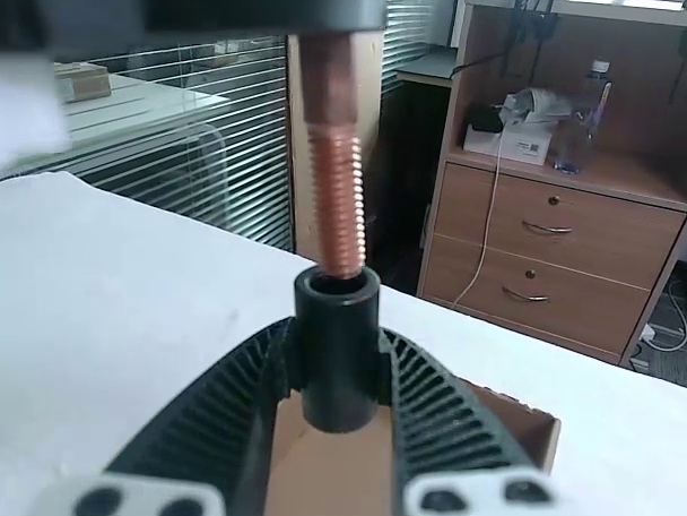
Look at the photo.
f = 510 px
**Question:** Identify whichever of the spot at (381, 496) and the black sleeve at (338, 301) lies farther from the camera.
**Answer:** the spot at (381, 496)

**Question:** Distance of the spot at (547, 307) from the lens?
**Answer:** about 46.3 inches

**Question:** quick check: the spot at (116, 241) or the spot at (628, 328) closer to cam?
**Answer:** the spot at (116, 241)

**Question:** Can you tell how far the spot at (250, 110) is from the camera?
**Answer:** about 42.5 inches

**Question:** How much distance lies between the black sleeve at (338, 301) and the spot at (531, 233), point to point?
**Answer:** about 42.8 inches

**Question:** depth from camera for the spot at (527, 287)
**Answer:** about 46.4 inches

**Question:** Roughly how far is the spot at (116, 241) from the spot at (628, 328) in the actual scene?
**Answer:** about 41.1 inches

